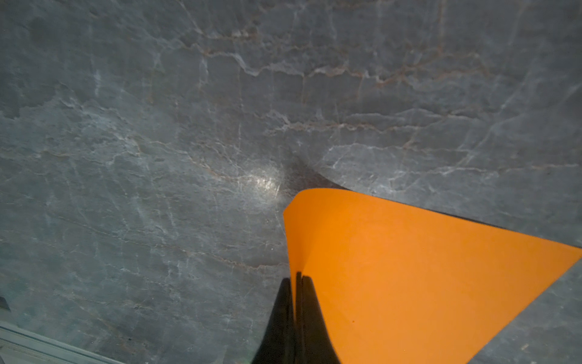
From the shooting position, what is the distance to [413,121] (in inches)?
3.48

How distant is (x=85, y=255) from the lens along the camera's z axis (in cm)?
15.4

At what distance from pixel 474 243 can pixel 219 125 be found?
0.148m

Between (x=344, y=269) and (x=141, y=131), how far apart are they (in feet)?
0.451

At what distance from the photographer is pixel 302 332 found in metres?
0.065

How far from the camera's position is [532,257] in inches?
4.35

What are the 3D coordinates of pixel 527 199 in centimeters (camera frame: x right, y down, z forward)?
(11.2, 1.0, 9.7)

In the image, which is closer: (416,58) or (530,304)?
(416,58)

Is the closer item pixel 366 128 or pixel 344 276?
pixel 366 128

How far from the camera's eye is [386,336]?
0.504 feet

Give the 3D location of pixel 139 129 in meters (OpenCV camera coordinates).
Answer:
(-0.080, -0.023, 0.105)

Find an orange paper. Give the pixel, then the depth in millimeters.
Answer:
(409, 267), 124 millimeters

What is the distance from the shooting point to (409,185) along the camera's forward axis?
101mm

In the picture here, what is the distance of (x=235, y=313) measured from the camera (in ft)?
0.533

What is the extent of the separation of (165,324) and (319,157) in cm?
20.2

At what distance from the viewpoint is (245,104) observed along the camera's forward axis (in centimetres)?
9.4

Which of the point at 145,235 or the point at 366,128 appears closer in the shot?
the point at 366,128
